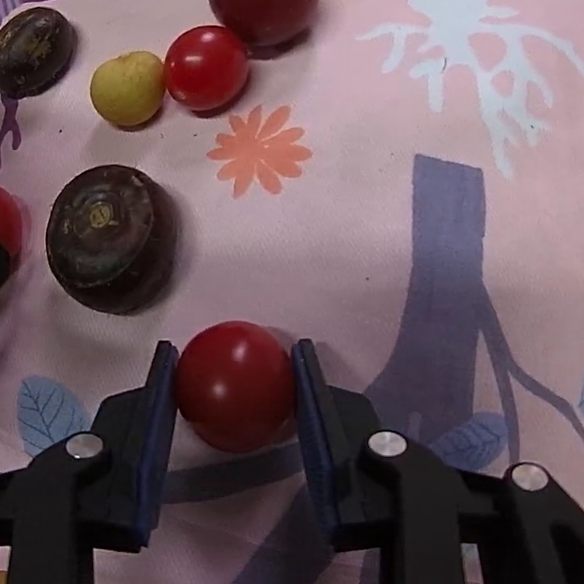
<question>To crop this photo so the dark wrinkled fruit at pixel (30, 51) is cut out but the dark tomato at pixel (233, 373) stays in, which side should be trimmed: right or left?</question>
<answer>Left</answer>
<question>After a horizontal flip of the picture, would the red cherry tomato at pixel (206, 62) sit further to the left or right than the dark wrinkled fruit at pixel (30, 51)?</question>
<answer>Left</answer>
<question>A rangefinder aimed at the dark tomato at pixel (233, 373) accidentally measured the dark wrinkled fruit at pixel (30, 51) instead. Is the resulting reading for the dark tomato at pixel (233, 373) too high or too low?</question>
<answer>Too high</answer>
